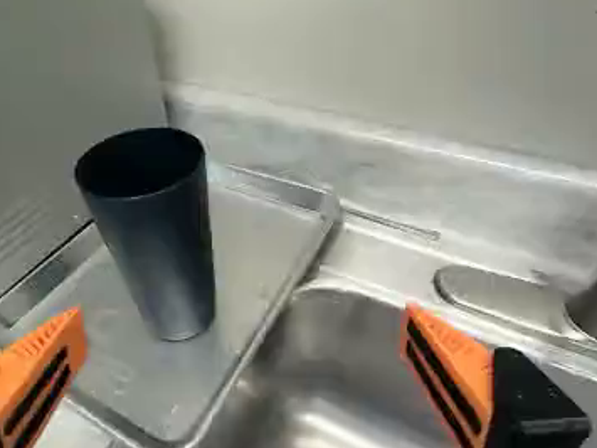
**Question:** Choose right or left: which way should the tray seen at <155, 393> move to be centred horizontally in this photo?
1. left 2. right
**Answer:** 2.

**Question:** Is the dark cup wider than what fits between fingers that open to 10 centimeters?
1. Yes 2. No
**Answer:** 2.

**Question:** Determine whether the dark cup must move left or right to become horizontally centred in the image.
1. left 2. right
**Answer:** 2.

**Question:** In the image, to move the tray seen at <155, 393> to the dark cup, is the direction down or up?
1. down 2. up
**Answer:** 2.

